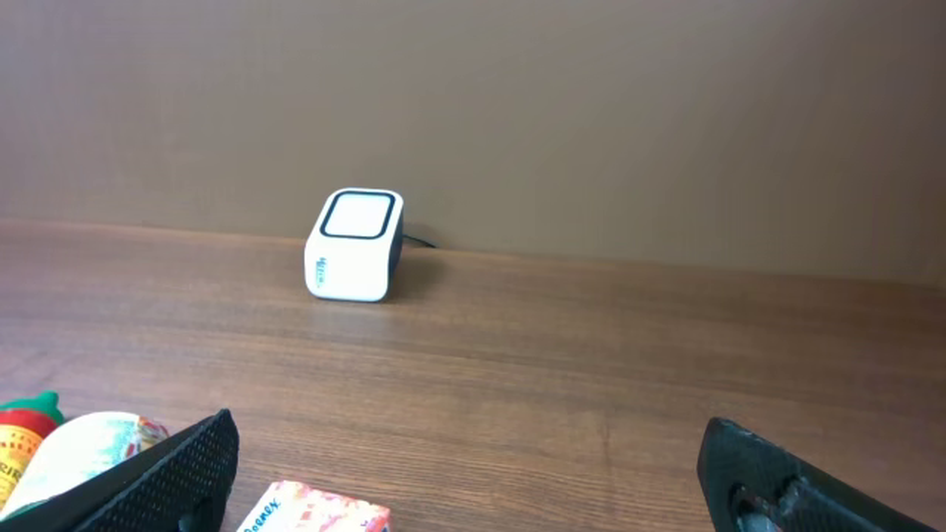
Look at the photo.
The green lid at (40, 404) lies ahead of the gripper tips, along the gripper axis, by 7in.
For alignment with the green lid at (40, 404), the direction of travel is left.
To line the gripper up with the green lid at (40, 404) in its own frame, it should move 11in to the left and 5in down.
